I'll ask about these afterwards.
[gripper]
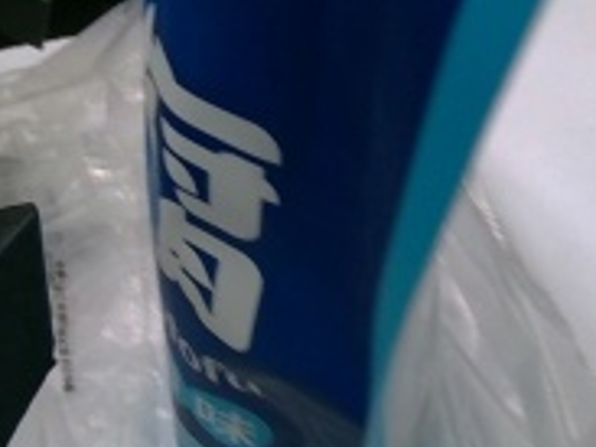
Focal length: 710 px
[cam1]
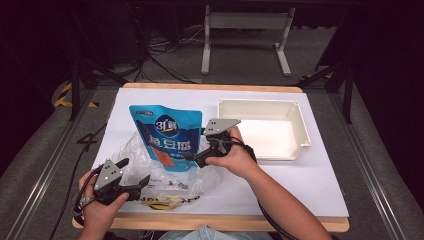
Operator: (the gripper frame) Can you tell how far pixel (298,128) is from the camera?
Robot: Approx. 6.6 cm
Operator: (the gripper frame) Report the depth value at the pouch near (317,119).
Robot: Approx. 6.3 cm
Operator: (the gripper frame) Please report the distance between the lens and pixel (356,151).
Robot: Approx. 6.1 cm
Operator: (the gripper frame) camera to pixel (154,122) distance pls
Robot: Approx. 8.1 cm
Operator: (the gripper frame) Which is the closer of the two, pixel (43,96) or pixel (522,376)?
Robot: Pixel (522,376)
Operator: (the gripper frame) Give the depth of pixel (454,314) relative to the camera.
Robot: Approx. 24.6 cm
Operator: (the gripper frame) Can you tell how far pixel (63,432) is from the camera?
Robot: Approx. 21.8 cm
